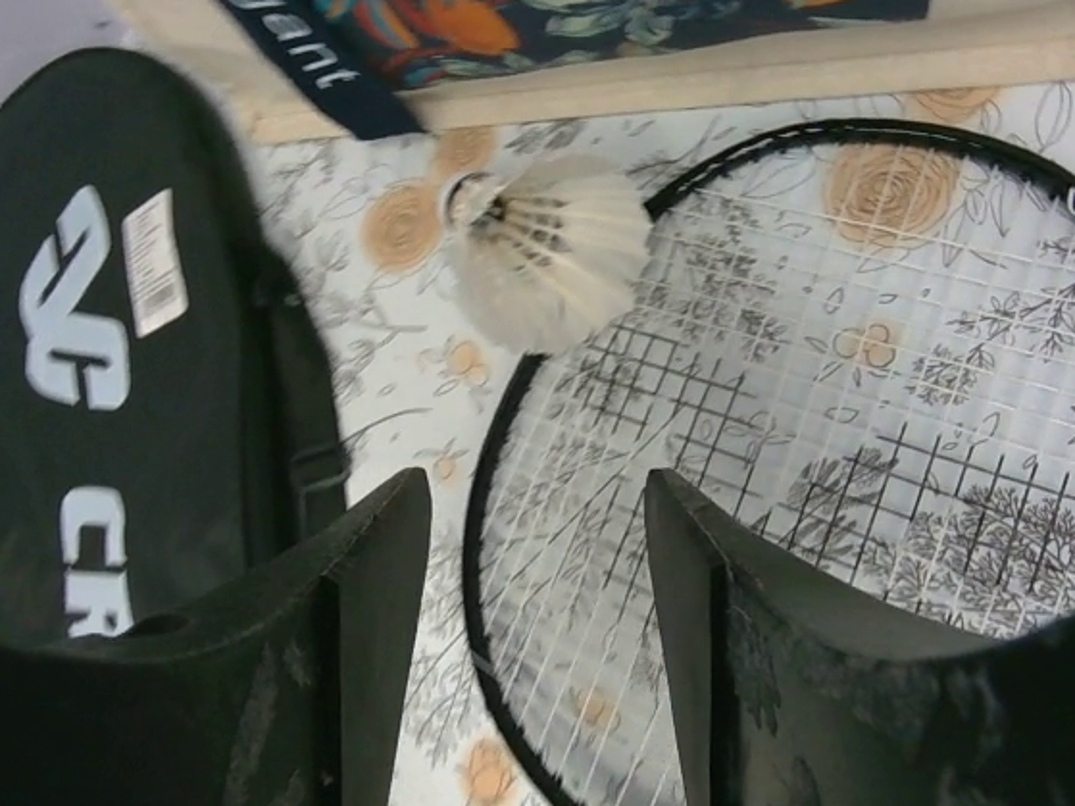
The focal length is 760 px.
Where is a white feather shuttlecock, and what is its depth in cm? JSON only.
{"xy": [543, 243], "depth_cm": 26.2}
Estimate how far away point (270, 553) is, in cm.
29.4
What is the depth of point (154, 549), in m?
0.32
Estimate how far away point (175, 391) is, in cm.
32.3
